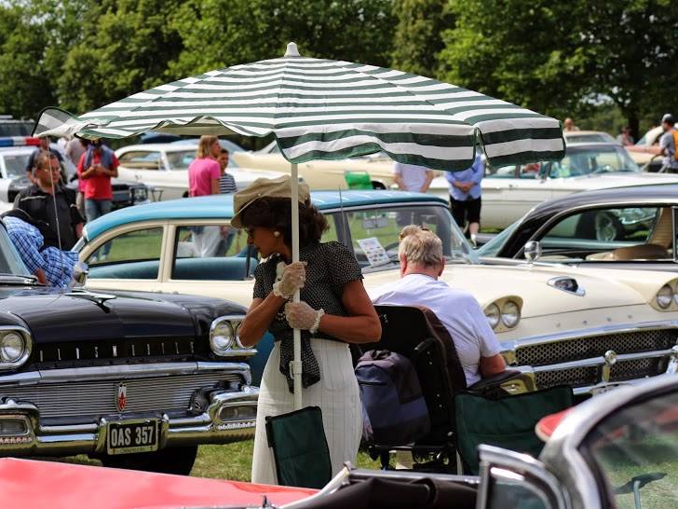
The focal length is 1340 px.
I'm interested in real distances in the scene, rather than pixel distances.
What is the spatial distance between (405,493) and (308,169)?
64.6 feet

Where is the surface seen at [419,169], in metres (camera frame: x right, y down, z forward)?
(0.90, -0.96, 15.02)

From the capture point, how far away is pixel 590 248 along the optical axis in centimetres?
1078

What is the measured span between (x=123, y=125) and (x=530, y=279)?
3.75m

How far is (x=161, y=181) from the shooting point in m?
24.3

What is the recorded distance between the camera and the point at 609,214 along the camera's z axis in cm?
1077

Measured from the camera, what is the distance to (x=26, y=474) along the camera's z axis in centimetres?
399

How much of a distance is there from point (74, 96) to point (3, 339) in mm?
64013

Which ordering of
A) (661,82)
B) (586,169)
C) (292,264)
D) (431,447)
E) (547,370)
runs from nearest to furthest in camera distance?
(292,264), (431,447), (547,370), (586,169), (661,82)

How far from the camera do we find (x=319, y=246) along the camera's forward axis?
17.4 ft

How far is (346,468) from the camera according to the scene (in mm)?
3485

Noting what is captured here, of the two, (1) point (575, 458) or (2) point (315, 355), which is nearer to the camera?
(1) point (575, 458)

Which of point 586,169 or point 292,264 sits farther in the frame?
point 586,169

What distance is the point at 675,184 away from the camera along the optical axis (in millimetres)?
10204

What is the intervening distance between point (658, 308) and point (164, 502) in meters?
5.38

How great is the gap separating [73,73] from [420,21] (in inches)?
796

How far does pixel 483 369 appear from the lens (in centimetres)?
663

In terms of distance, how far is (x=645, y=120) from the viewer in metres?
62.2

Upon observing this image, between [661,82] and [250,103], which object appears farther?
[661,82]

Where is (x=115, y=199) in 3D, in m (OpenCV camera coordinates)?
(-3.78, -0.93, 22.50)

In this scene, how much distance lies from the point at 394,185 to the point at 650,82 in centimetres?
2366

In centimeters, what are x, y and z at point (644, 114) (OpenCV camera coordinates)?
(1018, -468, 4475)

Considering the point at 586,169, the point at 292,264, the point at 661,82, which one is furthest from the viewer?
the point at 661,82
